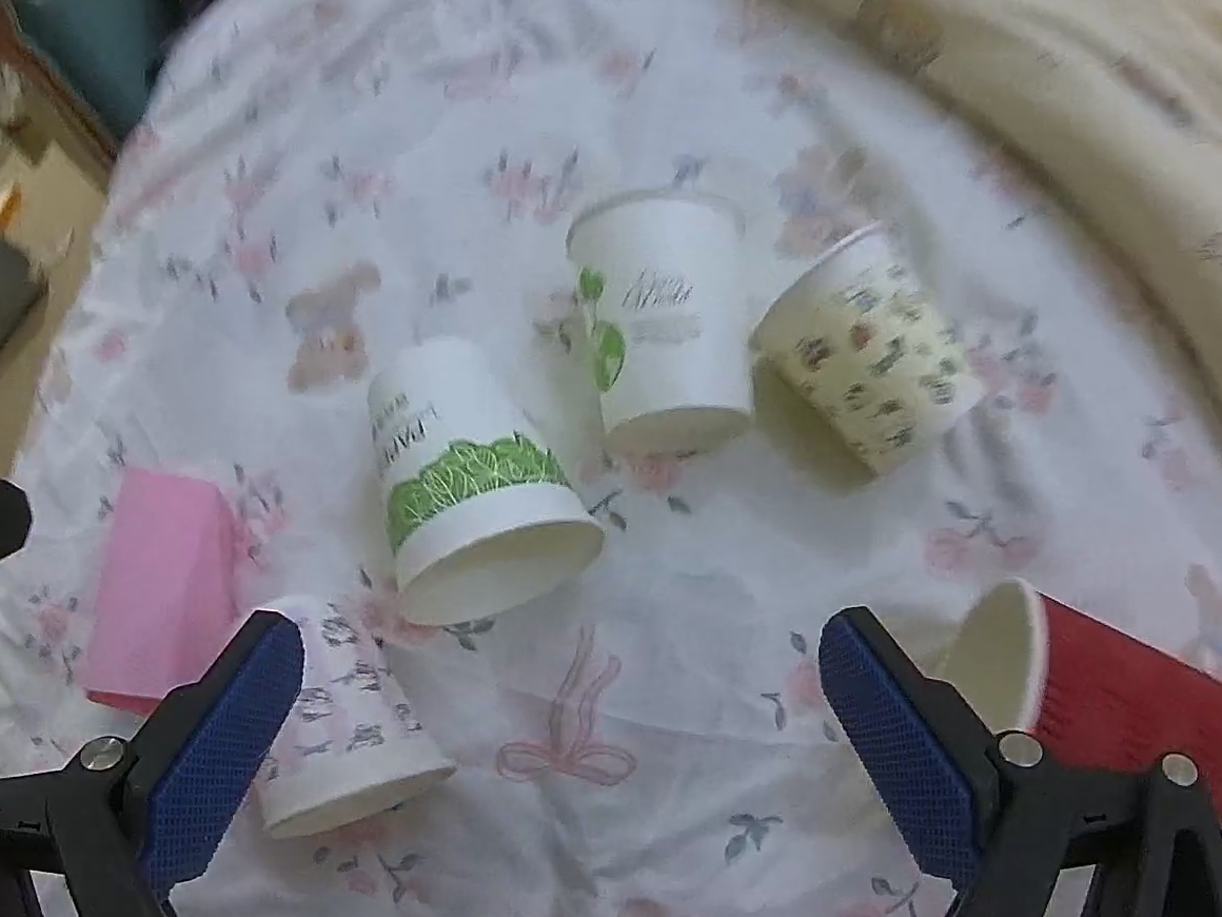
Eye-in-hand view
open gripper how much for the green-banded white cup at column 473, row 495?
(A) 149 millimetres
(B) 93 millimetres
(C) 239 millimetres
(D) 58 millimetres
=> D
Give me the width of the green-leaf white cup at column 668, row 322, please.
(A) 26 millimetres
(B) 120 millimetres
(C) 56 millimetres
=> C
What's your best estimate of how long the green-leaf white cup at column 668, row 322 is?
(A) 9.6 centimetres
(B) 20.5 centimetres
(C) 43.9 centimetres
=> A
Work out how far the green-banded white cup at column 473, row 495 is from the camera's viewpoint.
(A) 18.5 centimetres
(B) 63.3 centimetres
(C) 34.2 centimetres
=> A
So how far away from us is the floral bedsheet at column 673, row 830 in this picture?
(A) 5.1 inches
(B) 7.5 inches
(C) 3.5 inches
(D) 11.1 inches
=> B
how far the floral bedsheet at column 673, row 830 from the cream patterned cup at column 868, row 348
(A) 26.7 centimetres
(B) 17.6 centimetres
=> B
